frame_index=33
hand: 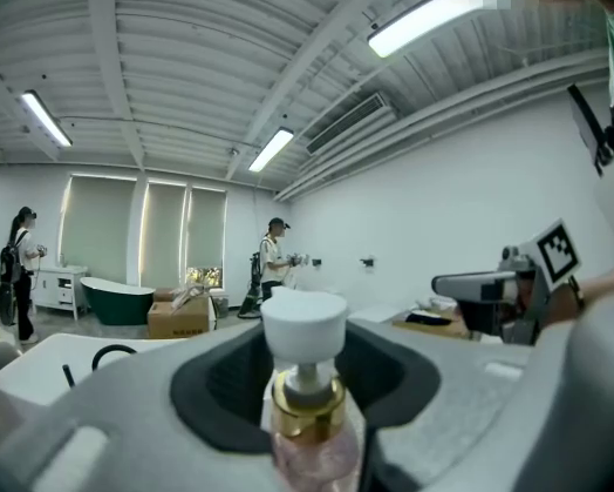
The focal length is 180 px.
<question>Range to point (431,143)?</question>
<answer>~2.02 metres.</answer>
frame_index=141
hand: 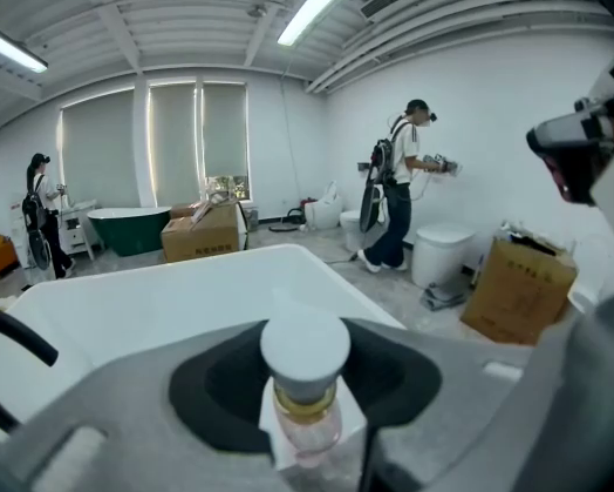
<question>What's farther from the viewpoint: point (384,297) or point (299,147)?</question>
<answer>Point (299,147).</answer>
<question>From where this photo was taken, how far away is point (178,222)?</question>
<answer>~1.67 metres.</answer>
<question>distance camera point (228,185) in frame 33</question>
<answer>~3.93 metres.</answer>
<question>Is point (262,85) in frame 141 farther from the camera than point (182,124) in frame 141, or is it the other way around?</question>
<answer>Point (262,85) in frame 141.</answer>
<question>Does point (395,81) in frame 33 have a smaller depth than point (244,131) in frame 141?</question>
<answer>Yes.</answer>
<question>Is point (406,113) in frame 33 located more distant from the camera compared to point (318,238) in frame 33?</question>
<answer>No.</answer>
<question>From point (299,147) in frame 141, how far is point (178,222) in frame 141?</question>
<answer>~2.72 metres.</answer>
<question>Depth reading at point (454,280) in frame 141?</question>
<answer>~1.69 metres.</answer>
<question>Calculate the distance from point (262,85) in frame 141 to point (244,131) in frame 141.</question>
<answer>~1.03 metres.</answer>
